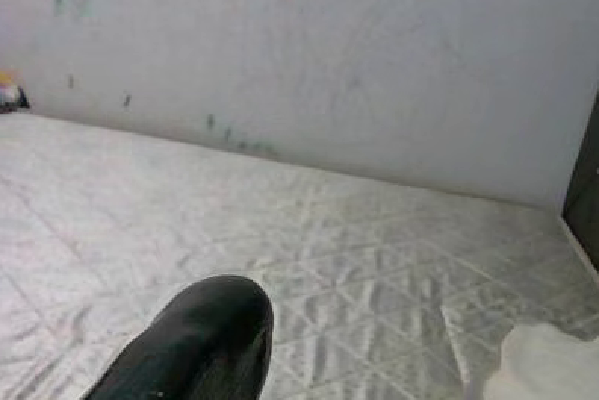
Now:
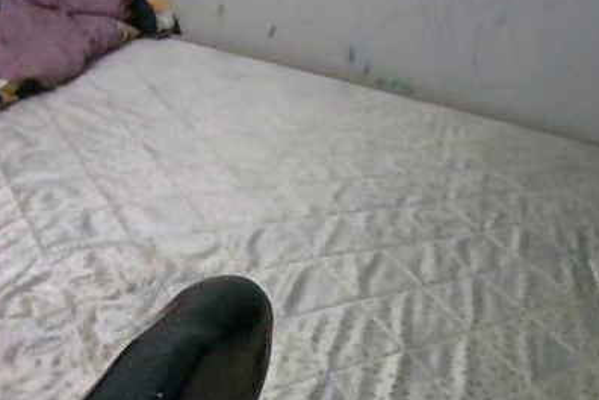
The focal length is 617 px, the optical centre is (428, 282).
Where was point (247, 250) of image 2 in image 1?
[72, 327]
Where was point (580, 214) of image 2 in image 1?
[434, 263]
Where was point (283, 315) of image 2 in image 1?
hidden
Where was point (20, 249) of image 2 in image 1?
out of view
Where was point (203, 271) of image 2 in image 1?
[15, 354]
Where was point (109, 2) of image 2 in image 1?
out of view
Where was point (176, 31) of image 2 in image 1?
[22, 104]
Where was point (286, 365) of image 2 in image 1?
out of view
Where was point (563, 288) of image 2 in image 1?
[410, 337]
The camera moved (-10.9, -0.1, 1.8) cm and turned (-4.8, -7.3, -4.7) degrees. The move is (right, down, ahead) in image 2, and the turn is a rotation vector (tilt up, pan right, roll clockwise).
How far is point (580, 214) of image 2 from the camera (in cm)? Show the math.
In image 1: (434, 263)
Lens distortion: small
Corrected for the turn = (434, 263) rotated by (4.8, 7.3, 4.7) degrees = (517, 214)
Disparity in x = 517 - 580 = -63 px
Pixels from centre = 517 - 428 = 89 px
Depth = (focal length * move right - pixels from centre * move ahead) / disparity = (617 * (-10.9) - 89 * 1.8) / (-63) = (-6725.3 - 160.2) / (-63) = -6885.5 / (-63) = 109.3 cm
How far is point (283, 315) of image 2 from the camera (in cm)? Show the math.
In image 1: hidden, so can't triangulate
Estimated depth ~ 69.7 cm
